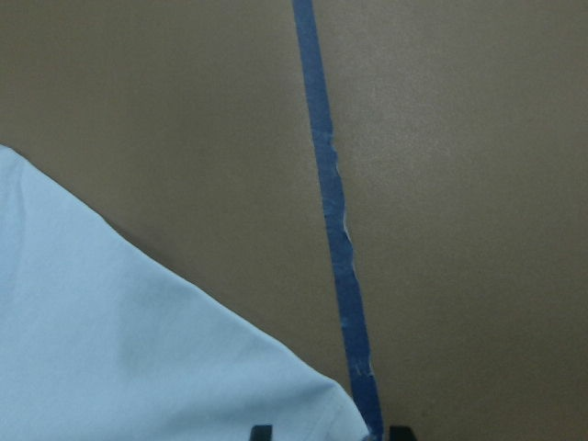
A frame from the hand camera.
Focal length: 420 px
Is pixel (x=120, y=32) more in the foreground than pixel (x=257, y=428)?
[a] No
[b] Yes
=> a
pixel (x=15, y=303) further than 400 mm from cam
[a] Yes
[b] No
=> b
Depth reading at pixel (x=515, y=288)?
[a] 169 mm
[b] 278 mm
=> a
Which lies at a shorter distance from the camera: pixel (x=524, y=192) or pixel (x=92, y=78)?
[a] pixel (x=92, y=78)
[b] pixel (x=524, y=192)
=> b
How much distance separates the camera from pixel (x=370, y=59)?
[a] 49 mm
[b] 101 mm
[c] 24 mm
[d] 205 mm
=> d
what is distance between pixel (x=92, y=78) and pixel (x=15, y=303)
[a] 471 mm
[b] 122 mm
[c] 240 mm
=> b
